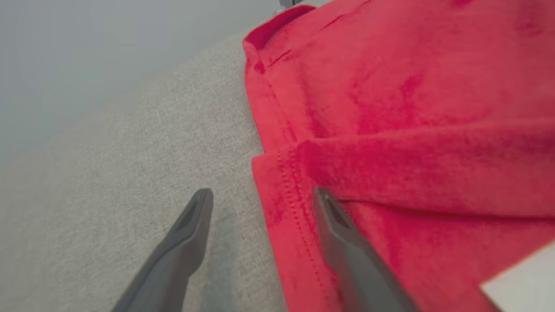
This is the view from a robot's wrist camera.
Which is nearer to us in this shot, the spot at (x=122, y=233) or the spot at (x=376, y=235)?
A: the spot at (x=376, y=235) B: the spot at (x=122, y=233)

A

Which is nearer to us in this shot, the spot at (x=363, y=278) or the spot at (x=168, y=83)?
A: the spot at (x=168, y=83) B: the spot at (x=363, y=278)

B

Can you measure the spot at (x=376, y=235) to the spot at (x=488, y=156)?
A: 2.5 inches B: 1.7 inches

B

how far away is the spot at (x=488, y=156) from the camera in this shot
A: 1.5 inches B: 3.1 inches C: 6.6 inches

B

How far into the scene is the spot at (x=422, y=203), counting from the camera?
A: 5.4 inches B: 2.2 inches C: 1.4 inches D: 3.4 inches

D

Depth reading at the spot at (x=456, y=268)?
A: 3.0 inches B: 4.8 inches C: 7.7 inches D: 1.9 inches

A

